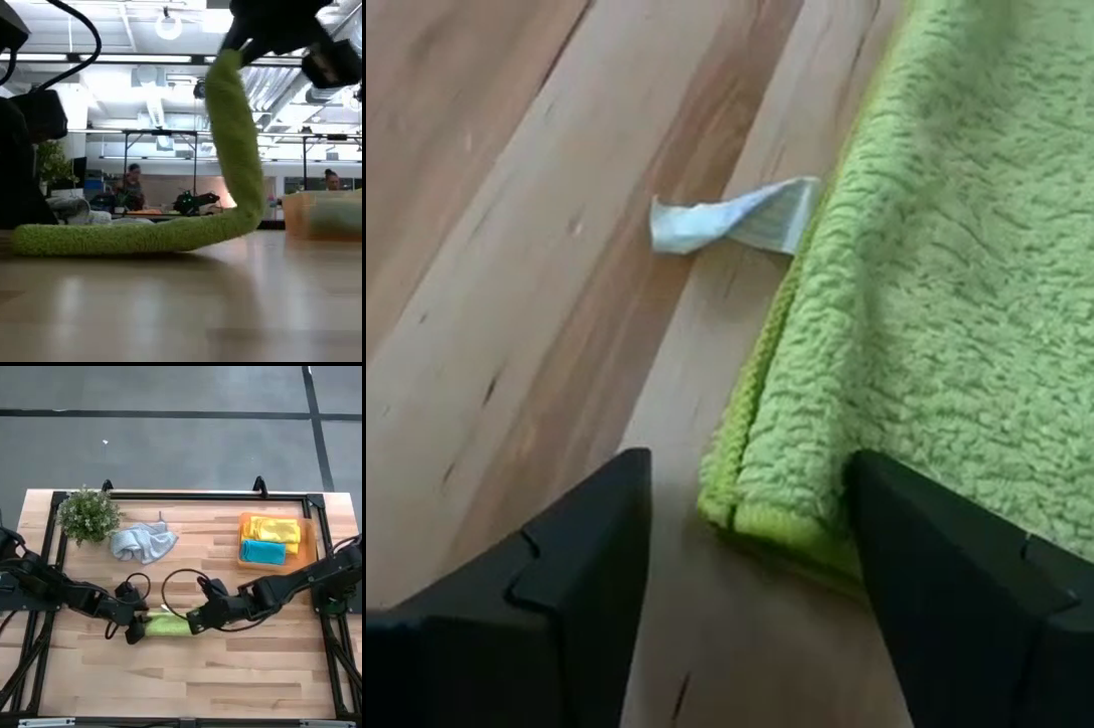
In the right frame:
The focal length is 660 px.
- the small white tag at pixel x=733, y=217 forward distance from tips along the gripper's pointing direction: 36 mm
